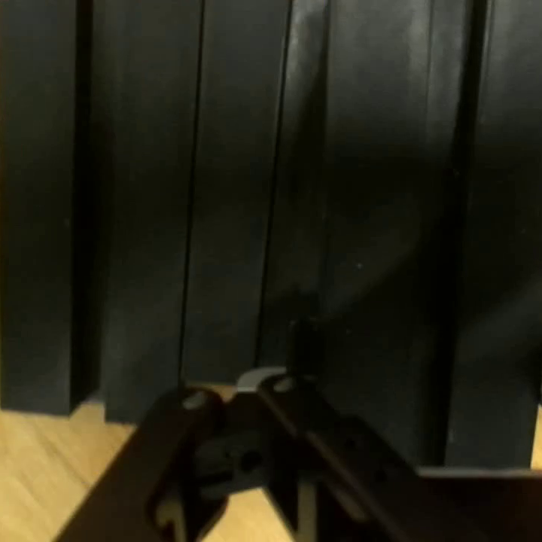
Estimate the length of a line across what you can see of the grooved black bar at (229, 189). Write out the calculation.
True span ≈ 2.5 cm
Edge pixels: (194, 186), (271, 193)
Span in pixels = √((271 − 194)² + (193 − 186)²) = 77 px
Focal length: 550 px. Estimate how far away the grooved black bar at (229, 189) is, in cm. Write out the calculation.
Depth = focal length × true span / span in pixels = 550 × 2.5 / 77 = 17.9 cm
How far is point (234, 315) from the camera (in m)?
0.184
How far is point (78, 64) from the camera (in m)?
0.171
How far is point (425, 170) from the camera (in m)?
0.142
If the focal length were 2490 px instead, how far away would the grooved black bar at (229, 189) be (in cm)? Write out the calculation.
Depth = focal length × true span / span in pixels = 2490 × 2.5 / 77 = 80.8 cm
